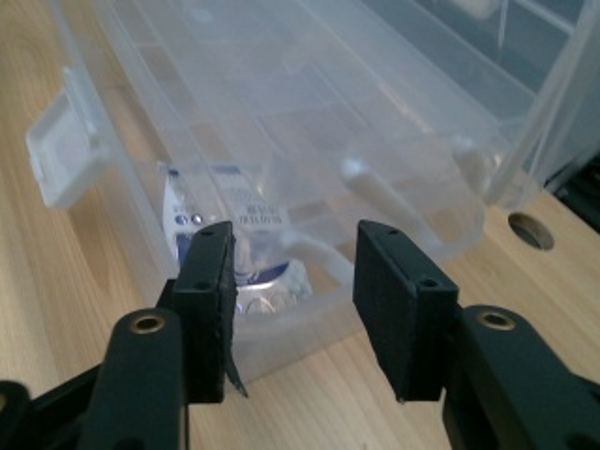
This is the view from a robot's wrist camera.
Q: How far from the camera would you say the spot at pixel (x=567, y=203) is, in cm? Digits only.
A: 182.4
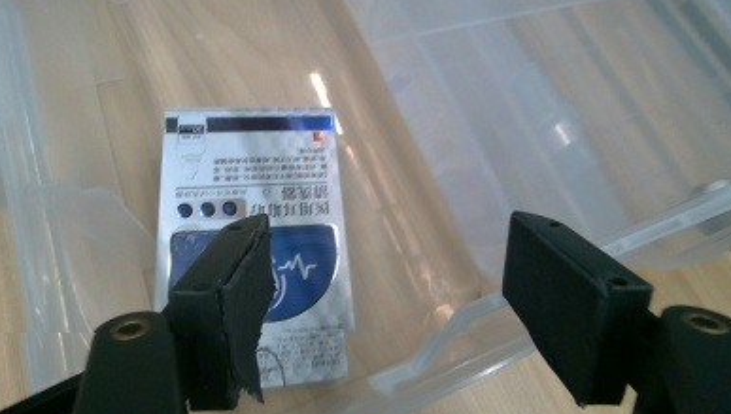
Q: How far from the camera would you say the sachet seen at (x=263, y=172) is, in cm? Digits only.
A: 20.6
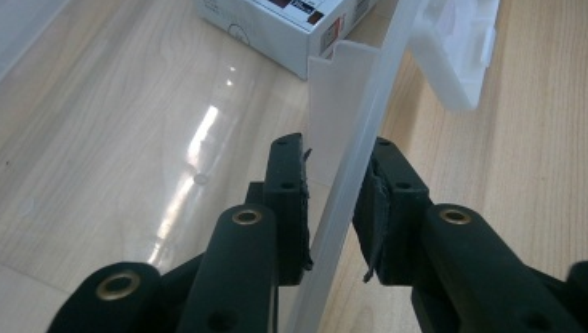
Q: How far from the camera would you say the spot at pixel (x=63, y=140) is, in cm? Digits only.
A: 19.4
